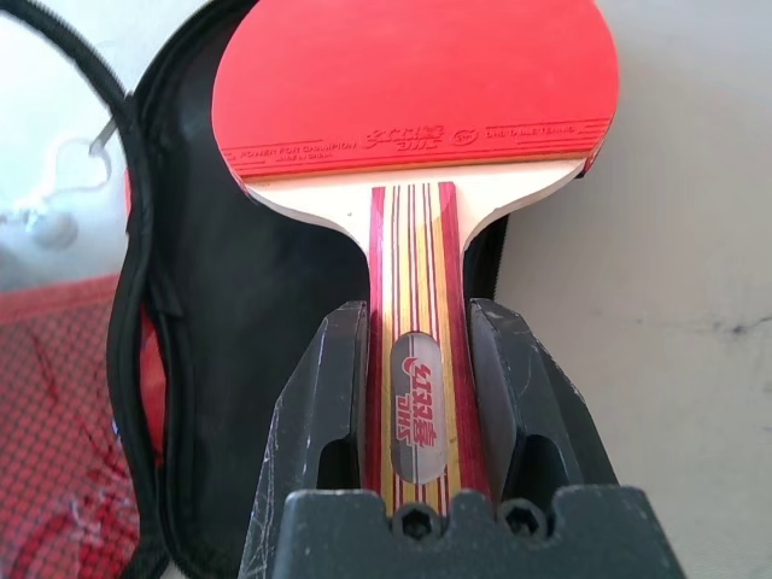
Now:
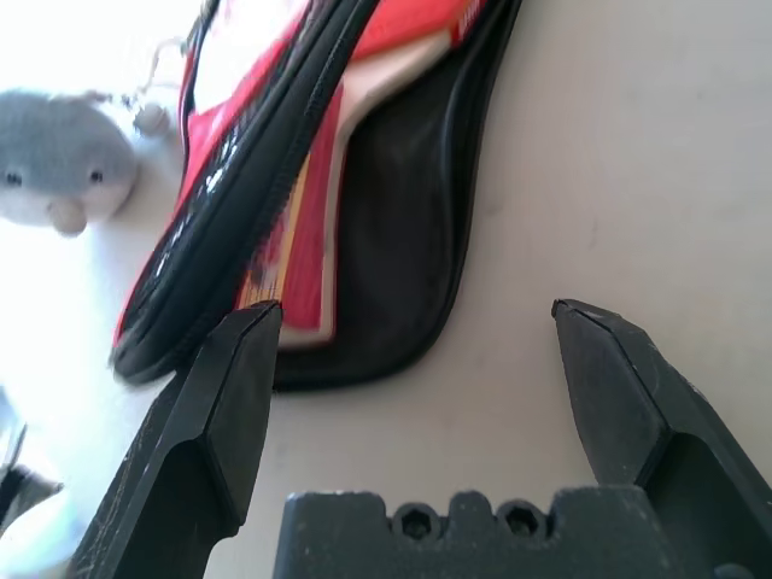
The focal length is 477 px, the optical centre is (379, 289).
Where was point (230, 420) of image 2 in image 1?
on the gripper
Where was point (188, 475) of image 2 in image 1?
on the gripper
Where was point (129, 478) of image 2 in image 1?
on the gripper
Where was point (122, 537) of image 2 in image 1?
on the gripper
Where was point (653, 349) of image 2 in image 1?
on the gripper
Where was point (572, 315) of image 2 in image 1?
on the gripper
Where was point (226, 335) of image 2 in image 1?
on the gripper
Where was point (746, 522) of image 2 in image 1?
on the gripper
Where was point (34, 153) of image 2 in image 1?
out of view
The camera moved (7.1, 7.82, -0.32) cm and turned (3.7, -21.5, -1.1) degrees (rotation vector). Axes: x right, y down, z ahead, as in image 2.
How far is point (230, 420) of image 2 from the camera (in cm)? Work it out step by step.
In image 1: it moves with the camera, so can't triangulate
Depth: about 8.4 cm
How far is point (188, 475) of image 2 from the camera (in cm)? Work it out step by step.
In image 1: it moves with the camera, so can't triangulate
Depth: about 7.4 cm
